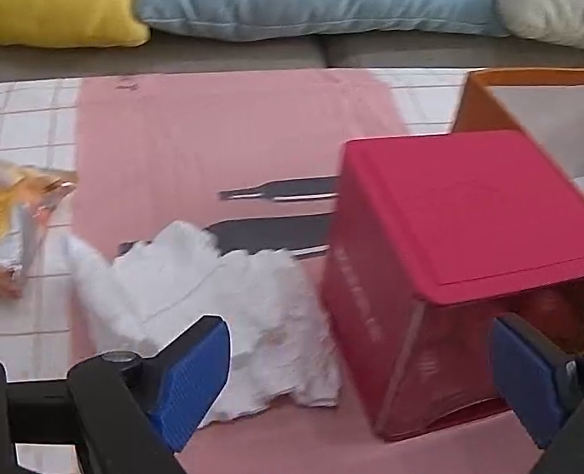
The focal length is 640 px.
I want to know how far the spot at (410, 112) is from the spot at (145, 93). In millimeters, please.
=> 250
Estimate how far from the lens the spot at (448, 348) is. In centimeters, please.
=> 29.1
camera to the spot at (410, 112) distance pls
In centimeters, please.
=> 58.5
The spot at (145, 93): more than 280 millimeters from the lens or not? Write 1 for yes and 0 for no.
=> 1
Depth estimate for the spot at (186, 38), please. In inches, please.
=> 26.3
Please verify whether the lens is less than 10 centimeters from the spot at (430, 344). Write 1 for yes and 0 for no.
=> 0
